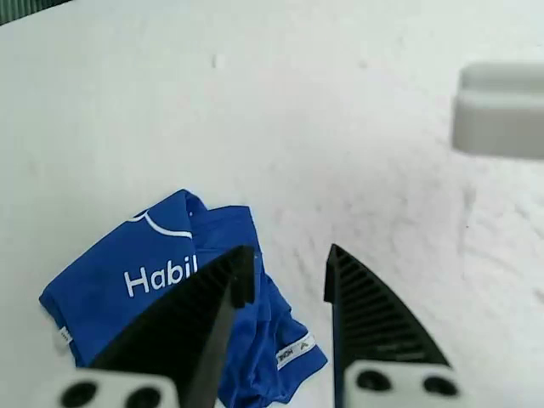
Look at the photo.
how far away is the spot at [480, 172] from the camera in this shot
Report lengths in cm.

About 30.6 centimeters from the camera.

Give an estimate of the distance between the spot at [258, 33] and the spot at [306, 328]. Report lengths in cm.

Estimated: 26.6 centimeters.

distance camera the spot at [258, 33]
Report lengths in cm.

It's roughly 36.0 centimeters from the lens.

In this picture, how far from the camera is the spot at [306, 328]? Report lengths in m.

The spot at [306, 328] sits about 0.297 meters away.

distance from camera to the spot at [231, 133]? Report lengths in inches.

About 13.5 inches from the camera.

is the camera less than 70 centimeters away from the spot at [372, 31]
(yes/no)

Yes

